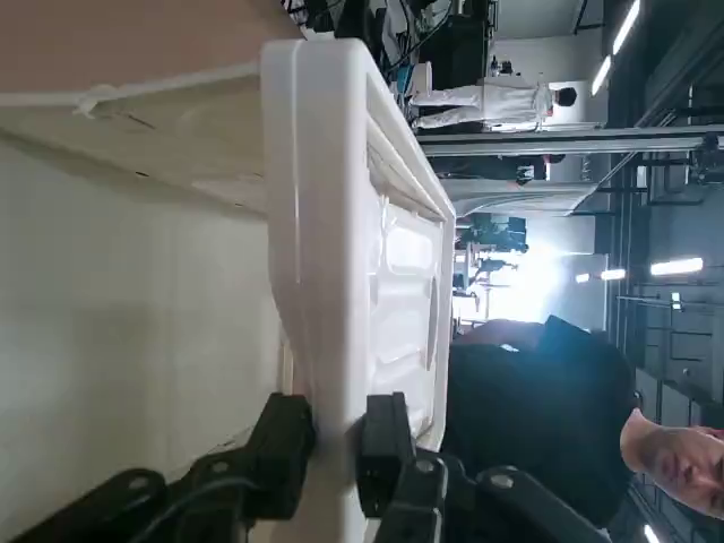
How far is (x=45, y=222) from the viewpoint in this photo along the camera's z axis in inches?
10.14

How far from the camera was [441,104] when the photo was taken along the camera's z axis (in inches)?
155.00

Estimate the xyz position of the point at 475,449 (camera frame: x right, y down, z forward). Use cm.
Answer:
(27.1, 42.6, 107.0)

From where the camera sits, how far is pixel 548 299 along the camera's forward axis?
594.0cm

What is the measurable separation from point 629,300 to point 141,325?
20.351 ft

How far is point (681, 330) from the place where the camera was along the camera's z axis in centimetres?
457.7

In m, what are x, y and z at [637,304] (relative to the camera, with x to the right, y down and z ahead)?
(3.331, 0.351, 5.319)

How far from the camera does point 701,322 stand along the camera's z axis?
168.42 inches

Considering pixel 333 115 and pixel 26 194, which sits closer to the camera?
pixel 333 115

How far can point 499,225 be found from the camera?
6272mm

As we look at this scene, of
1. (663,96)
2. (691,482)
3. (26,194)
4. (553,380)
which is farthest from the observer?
(663,96)

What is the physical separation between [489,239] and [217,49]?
242.51 inches

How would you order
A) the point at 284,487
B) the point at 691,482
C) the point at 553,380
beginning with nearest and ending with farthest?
1. the point at 284,487
2. the point at 691,482
3. the point at 553,380

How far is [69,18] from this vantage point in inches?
11.51

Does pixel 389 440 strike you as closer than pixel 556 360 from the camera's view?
Yes

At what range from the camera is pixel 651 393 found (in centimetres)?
491.8

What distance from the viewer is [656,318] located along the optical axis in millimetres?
4985

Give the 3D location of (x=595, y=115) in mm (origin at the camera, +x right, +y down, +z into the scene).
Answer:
(2871, -2002, 5417)

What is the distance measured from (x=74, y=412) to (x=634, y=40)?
6302mm

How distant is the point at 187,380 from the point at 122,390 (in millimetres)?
69

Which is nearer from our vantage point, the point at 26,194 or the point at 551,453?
the point at 26,194

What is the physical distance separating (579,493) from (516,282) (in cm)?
532.7

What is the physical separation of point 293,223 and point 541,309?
6.318 meters
